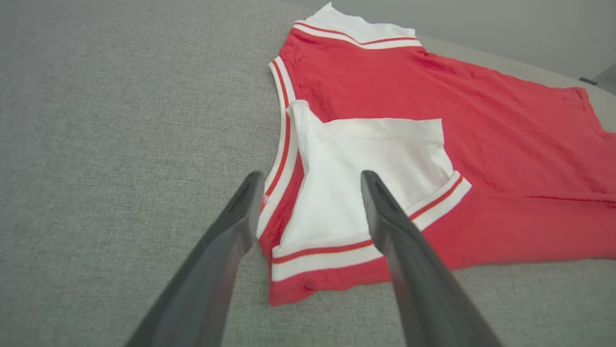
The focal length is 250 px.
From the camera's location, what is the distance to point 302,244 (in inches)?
5.95

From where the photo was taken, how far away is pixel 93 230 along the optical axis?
0.14 meters

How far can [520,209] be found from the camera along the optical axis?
0.696 feet

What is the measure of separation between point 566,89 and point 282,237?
511mm

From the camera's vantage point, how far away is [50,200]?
144 mm

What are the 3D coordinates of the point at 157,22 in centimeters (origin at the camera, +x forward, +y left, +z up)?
(24.3, 15.8, 15.8)

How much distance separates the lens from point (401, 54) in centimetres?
28.9

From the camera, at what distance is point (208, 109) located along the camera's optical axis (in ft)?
0.65

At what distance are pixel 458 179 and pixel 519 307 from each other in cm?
10.4

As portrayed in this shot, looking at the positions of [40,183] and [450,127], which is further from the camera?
[450,127]

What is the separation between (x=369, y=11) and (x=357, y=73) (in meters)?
0.41

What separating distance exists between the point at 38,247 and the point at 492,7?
79.6 cm

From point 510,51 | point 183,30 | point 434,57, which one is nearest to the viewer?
point 183,30

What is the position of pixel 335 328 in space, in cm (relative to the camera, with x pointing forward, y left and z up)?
(15.0, -1.7, -9.3)

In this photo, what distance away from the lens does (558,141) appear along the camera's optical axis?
0.27 meters

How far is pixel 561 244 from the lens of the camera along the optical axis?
0.21 m

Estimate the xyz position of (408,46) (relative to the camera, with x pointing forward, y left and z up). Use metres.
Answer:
(0.295, -0.123, 0.156)

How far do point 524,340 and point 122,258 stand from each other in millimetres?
271

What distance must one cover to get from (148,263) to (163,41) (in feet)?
0.68

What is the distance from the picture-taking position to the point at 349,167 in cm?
18.6

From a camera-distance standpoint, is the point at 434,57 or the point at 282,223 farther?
the point at 434,57

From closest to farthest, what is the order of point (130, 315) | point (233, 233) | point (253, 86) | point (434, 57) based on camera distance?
1. point (233, 233)
2. point (130, 315)
3. point (253, 86)
4. point (434, 57)

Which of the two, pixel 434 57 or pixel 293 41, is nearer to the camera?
pixel 293 41
